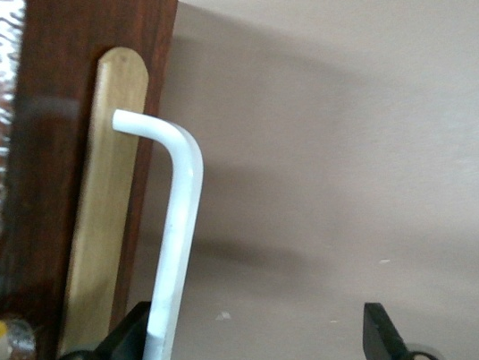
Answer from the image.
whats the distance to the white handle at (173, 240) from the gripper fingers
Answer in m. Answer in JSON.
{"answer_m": 0.067}

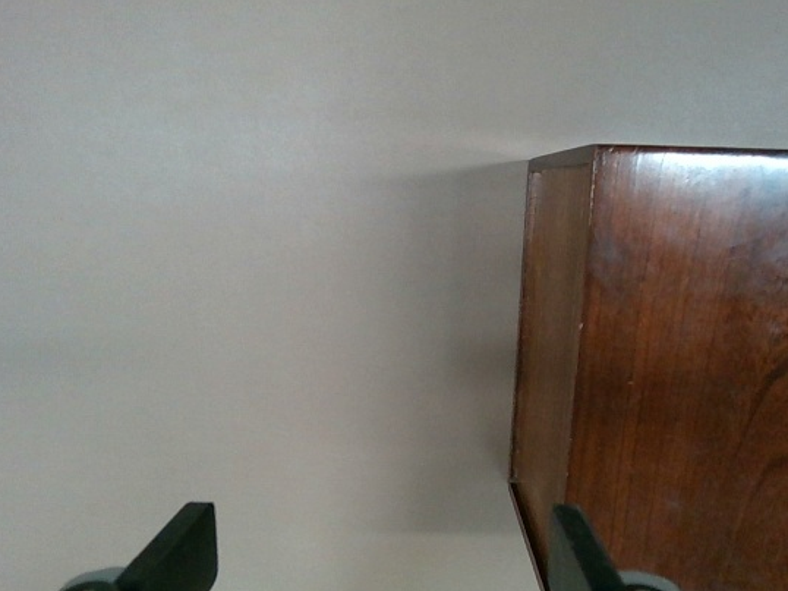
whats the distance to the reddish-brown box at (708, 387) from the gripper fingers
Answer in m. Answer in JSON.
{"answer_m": 0.296}

